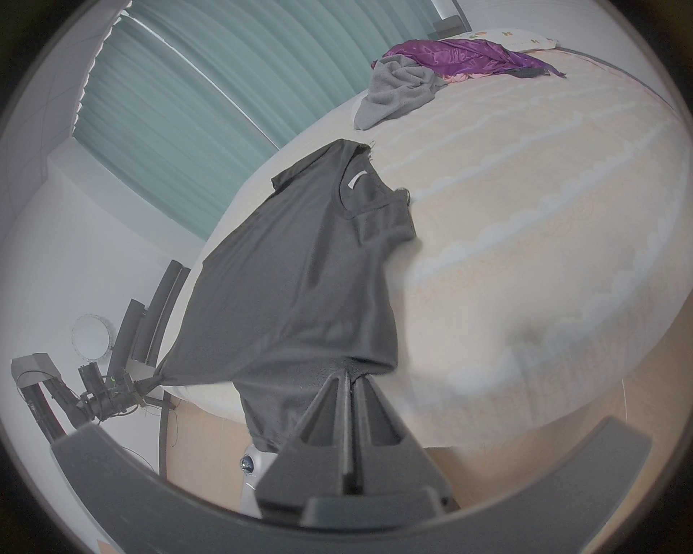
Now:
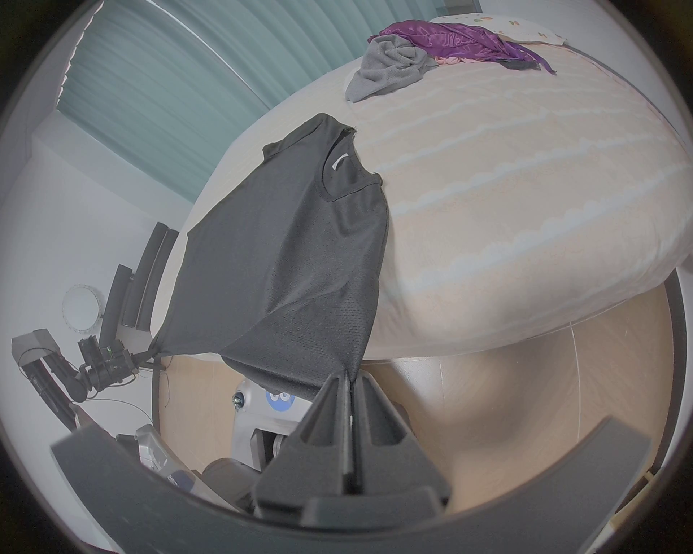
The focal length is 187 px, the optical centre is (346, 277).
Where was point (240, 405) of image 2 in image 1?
[249, 470]
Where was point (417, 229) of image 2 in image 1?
[488, 284]
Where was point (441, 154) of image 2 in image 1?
[491, 174]
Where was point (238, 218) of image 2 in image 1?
[241, 263]
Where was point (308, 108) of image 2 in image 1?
[316, 143]
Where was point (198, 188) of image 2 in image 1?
[212, 227]
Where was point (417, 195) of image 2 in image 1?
[476, 231]
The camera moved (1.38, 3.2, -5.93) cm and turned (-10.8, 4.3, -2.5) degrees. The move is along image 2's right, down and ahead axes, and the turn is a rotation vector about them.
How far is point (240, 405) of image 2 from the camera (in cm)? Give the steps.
Match in image 1: (249, 470)
Lens distortion: too large to triangulate
Depth ≈ 37.7 cm
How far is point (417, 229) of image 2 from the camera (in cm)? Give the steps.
Match in image 1: (488, 284)
Lens distortion: too large to triangulate
Depth ≈ 15.9 cm
